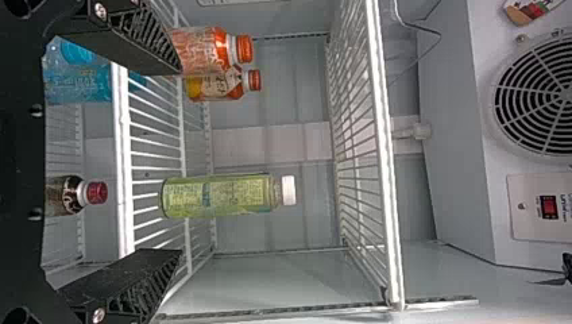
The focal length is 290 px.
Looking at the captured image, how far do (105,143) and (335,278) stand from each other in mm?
563

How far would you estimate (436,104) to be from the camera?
0.574 metres

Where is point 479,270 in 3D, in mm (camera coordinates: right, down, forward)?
(280, 163, 430)

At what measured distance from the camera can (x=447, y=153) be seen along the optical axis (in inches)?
21.52

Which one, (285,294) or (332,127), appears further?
(332,127)

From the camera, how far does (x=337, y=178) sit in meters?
0.636

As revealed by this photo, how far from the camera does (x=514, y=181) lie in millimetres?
434

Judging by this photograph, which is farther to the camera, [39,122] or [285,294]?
[285,294]

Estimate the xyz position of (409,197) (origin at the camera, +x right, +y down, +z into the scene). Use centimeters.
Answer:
(26.6, 8.3, 65.4)

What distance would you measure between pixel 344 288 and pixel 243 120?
1.356 ft

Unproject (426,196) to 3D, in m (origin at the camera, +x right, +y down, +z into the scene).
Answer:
(0.304, 0.080, 0.650)

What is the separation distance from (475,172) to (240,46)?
414 millimetres

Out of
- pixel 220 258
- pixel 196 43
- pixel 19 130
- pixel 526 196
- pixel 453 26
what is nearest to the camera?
pixel 19 130

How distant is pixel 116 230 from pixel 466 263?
0.680 meters

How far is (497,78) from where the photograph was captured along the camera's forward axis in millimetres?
426

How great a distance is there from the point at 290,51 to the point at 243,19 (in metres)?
0.140

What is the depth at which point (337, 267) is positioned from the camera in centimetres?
49.4

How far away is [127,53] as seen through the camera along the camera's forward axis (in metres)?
0.143

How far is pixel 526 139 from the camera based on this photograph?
41.8 centimetres

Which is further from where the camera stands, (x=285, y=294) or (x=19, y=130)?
(x=285, y=294)

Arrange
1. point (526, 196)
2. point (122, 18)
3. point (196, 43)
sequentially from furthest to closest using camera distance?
1. point (526, 196)
2. point (196, 43)
3. point (122, 18)

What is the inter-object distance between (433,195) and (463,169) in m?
0.124

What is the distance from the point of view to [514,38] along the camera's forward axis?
0.442 metres
